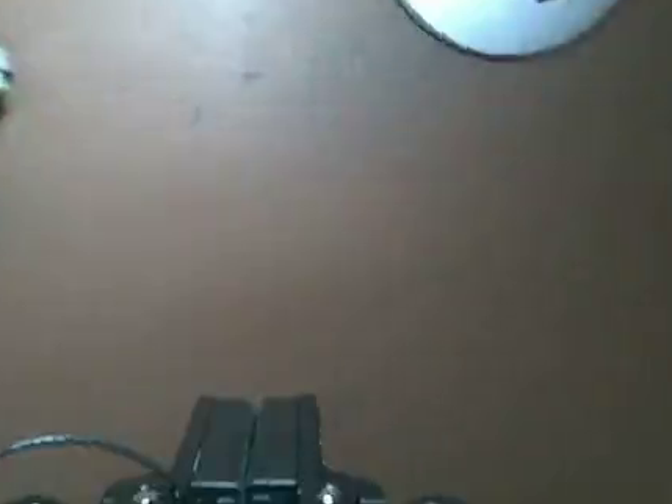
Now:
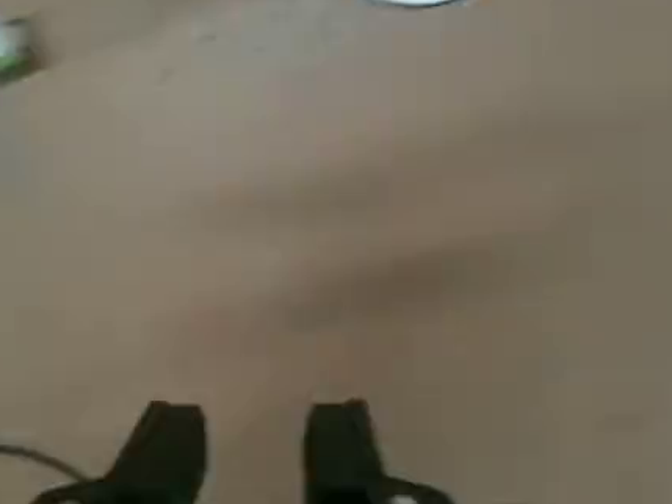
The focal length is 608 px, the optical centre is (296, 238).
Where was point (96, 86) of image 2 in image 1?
[106, 128]
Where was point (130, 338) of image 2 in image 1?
[130, 438]
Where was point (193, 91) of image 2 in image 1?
[230, 140]
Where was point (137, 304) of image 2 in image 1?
[141, 396]
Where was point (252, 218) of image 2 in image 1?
[292, 293]
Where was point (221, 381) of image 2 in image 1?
hidden
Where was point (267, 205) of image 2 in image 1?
[310, 278]
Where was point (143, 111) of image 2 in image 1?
[165, 161]
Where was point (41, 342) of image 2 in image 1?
[10, 445]
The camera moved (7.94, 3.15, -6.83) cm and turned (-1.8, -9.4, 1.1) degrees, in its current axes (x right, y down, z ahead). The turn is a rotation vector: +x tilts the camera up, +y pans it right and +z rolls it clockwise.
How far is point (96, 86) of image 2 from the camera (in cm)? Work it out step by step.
Match in image 1: (106, 128)
Lens distortion: small
Without the rotation = (106, 128) rotated by (1.8, 9.4, -1.1) degrees = (208, 115)
Shift in x = 208 − 96 = 112 px
Pixels from centre = 208 − 296 = -88 px
Depth = (focal length × move right − pixels from centre × move ahead) / shift = (608 × 7.94 − (-88) × (-6.83)) / 112 = (4827.52 − 601.04) / 112 = 4226.48 / 112 = 37.7 cm
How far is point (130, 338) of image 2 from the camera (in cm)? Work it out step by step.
Match in image 1: (130, 438)
Lens distortion: small
Without the rotation = (130, 438) rotated by (1.8, 9.4, -1.1) degrees = (238, 414)
Shift in x = 238 − 130 = 108 px
Pixels from centre = 238 − 296 = -58 px
Depth = (focal length × move right − pixels from centre × move ahead) / shift = (608 × 7.94 − (-58) × (-6.83)) / 108 = (4827.52 − 396.14) / 108 = 4431.38 / 108 = 41.0 cm
